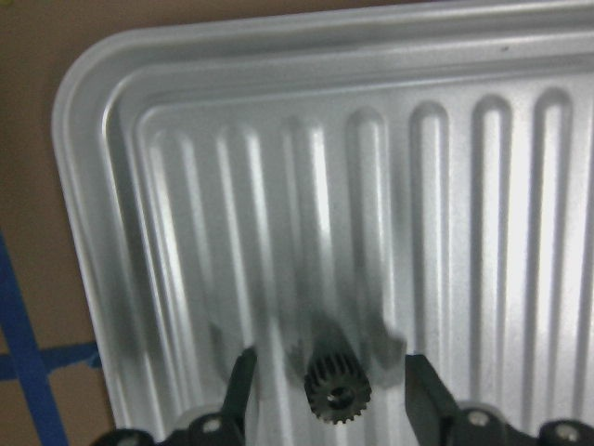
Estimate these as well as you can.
Would a 3.7 cm slot accommodate the small dark toothed bearing gear widthwise? Answer in JSON.
Answer: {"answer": true}
Can you measure the ribbed metal tray at (374, 172) to the small dark toothed bearing gear at (337, 383)? Give it in cm. Answer in JSON.
Answer: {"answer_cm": 7.1}
Guess how far the small dark toothed bearing gear is from the lens. Give it in cm. Answer in JSON.
Answer: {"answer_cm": 14.4}
